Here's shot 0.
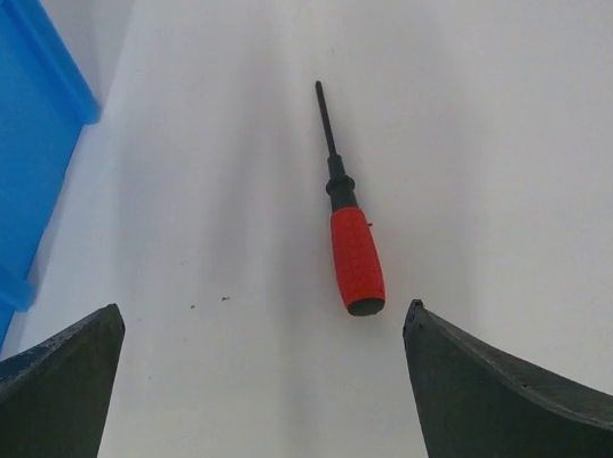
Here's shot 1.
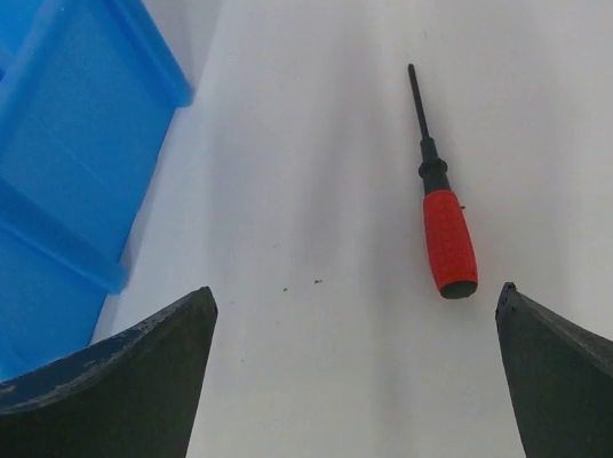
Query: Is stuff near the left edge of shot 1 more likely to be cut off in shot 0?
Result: yes
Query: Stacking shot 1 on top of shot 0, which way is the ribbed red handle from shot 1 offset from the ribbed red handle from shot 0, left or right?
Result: right
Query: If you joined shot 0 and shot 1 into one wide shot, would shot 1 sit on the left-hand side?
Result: yes
